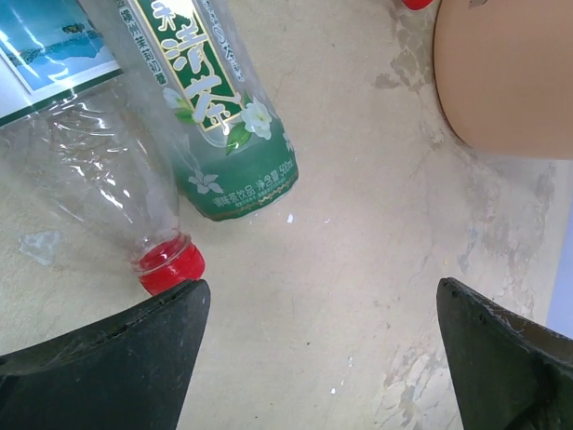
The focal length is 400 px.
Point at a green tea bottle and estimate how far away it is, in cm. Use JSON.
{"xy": [169, 33], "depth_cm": 17.0}
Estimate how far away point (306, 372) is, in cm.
32.9
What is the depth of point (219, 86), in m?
0.18
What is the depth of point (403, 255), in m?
0.40
